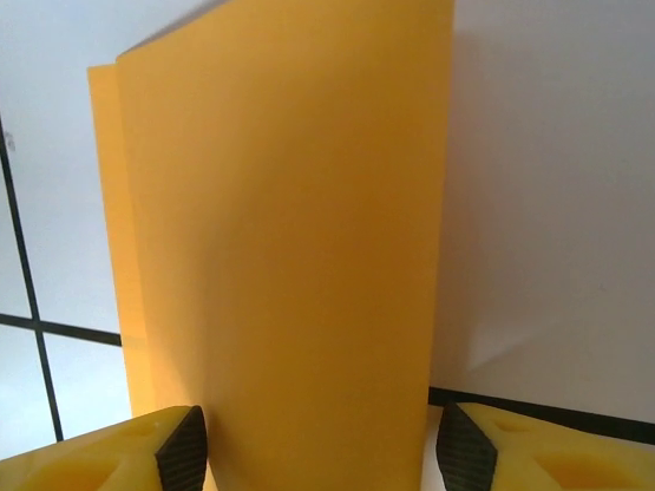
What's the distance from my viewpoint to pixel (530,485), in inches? Approximately 2.4 in.
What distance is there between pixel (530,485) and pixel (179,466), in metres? Approximately 0.058 m.
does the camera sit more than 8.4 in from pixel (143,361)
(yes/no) No.
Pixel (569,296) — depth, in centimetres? Approximately 7.9 cm.
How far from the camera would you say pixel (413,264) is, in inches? Approximately 3.3 in.
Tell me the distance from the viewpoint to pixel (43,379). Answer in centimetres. Approximately 14.8 cm.
